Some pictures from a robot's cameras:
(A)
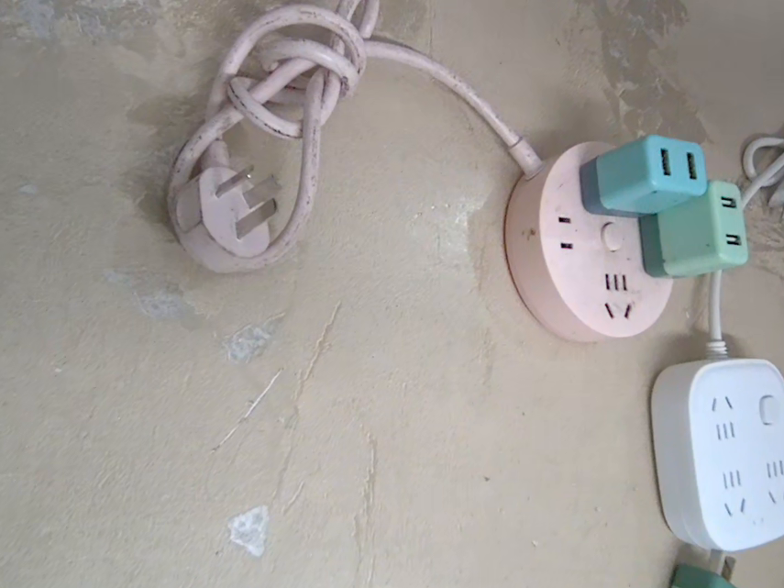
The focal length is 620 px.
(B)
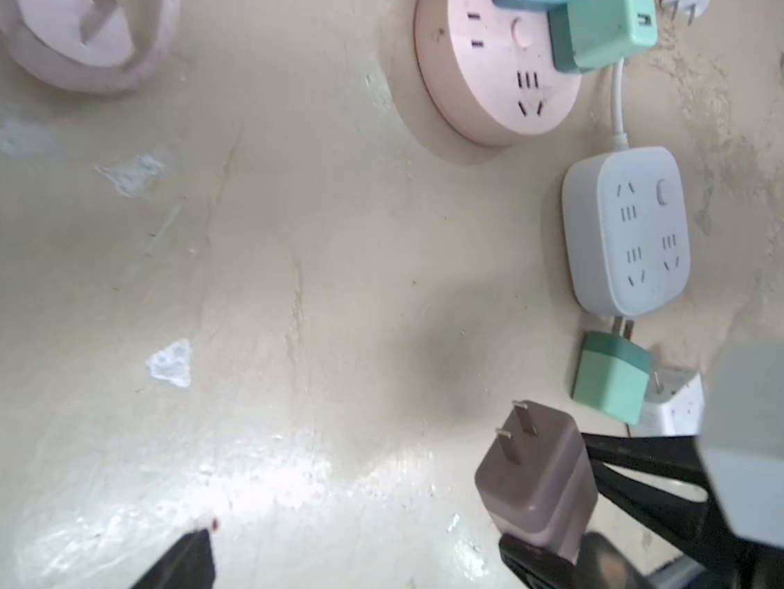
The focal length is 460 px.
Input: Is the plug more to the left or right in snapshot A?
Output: left
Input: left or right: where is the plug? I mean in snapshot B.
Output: right
